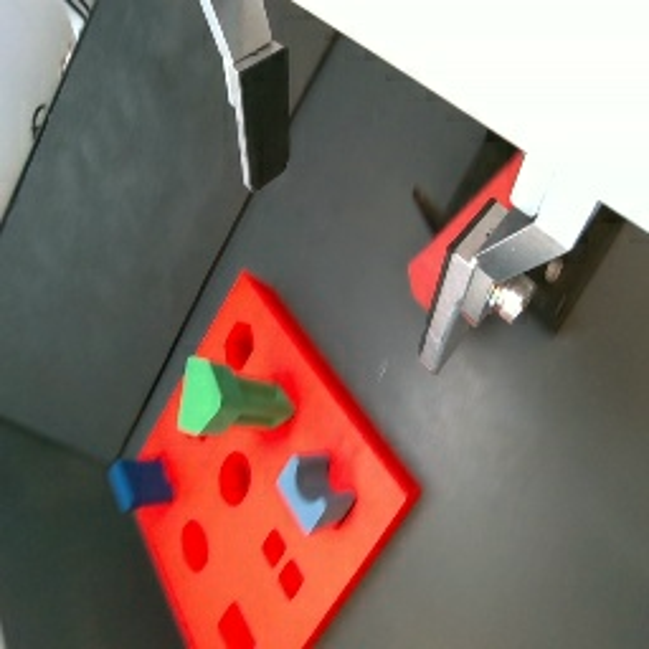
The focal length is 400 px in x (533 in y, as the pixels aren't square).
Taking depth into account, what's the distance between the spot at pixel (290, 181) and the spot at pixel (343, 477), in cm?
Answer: 26.1
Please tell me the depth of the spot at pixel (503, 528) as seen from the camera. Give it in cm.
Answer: 30.7
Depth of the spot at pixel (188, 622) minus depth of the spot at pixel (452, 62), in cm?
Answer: 30.0
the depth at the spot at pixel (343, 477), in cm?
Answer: 32.4
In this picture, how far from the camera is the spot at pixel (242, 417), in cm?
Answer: 31.4
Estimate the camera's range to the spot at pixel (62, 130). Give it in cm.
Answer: 42.4
